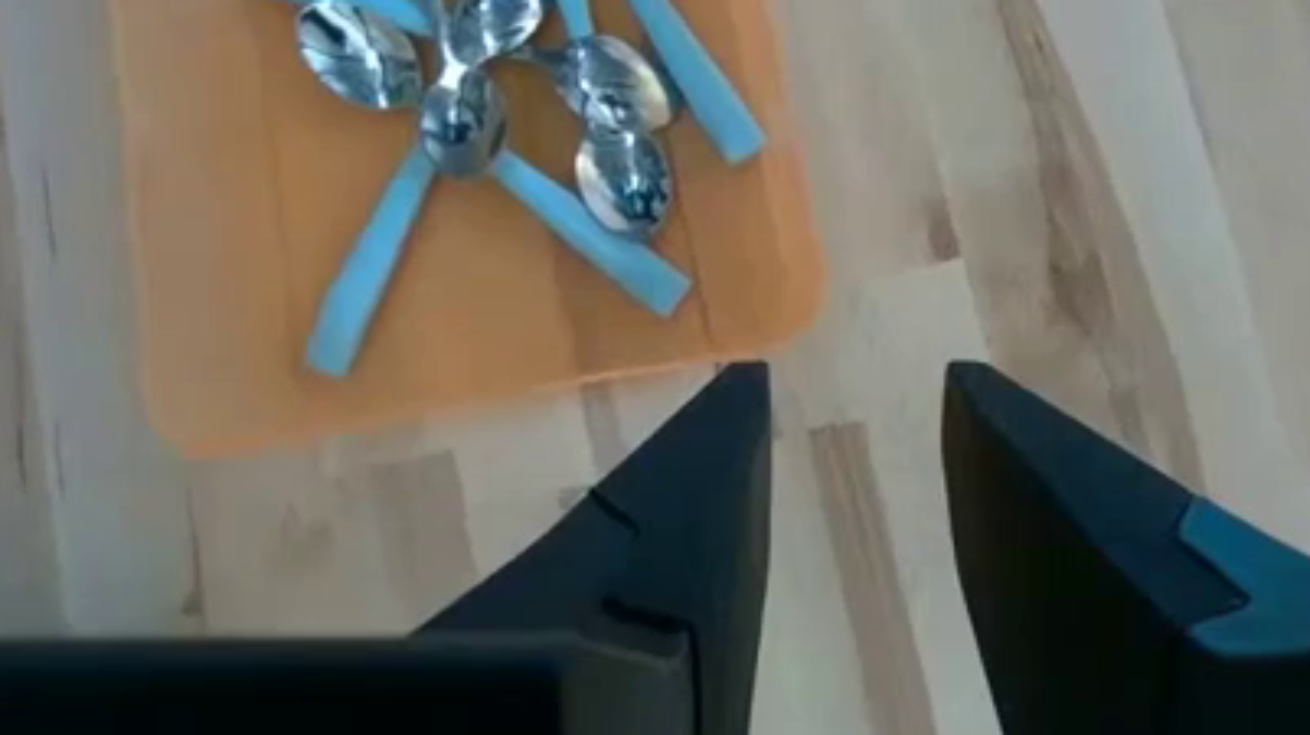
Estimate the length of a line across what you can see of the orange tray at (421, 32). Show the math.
Real size ≈ 22.6 cm
Edge pixels: (116, 61), (763, 0)
Size in the image = √((763 - 116)² + (61 - 0)²) = 650 px
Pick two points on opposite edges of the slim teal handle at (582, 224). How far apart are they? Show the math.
Real size ≈ 7.7 cm
Edge pixels: (498, 157), (679, 302)
Size in the image = √((679 - 498)² + (302 - 157)²) = 232 px
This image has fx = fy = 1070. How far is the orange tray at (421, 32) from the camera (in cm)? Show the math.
Depth = focal length · real size / size in the image = 1070 · 22.6 / 650 = 37.2 cm
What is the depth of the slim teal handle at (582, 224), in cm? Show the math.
Depth = focal length · real size / size in the image = 1070 · 7.7 / 232 = 35.5 cm
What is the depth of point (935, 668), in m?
0.335
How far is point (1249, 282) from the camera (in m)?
0.352
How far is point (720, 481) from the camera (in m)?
0.078
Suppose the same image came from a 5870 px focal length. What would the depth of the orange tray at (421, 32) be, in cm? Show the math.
Depth = focal length · real size / size in the image = 5870 · 22.6 / 650 = 204.1 cm
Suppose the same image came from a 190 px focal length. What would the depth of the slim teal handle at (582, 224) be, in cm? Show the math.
Depth = focal length · real size / size in the image = 190 · 7.7 / 232 = 6.3 cm
